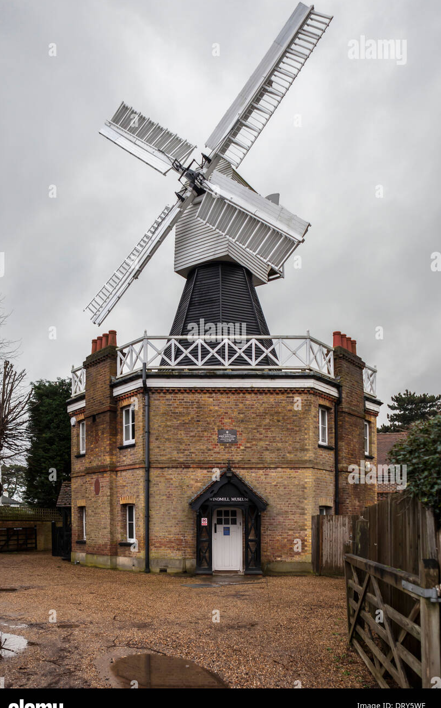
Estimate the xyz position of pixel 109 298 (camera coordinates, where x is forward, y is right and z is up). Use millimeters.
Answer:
(22601, -4203, 2095)

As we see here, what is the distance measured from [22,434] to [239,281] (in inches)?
701

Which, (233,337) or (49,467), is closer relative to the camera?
(233,337)

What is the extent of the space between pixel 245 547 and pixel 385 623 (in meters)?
12.2

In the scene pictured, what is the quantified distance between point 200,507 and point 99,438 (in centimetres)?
528

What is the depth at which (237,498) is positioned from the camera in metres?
18.1

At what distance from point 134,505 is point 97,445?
10.5 ft

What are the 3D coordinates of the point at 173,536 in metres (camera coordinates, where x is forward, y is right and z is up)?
(18.55, -1.45, -5.68)

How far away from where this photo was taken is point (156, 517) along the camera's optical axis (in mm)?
18727

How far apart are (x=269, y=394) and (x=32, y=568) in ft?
33.9

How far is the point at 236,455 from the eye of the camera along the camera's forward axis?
18931 millimetres

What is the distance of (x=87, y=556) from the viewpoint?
21.5 metres

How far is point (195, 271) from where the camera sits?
2218 cm

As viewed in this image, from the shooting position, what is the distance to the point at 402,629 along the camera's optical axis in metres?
5.91

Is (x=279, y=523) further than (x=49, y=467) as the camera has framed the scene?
No

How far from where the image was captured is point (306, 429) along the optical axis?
1911 cm

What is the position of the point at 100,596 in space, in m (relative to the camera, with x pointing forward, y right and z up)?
(13.76, -2.78, -5.63)

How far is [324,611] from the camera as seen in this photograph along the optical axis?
1174 centimetres

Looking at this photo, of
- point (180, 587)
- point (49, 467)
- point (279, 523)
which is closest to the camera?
point (180, 587)

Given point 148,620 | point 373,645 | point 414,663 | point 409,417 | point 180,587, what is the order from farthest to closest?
point 409,417, point 180,587, point 148,620, point 373,645, point 414,663

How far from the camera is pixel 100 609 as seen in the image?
1202 centimetres

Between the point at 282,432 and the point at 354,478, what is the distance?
14.0ft

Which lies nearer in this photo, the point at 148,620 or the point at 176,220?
the point at 148,620
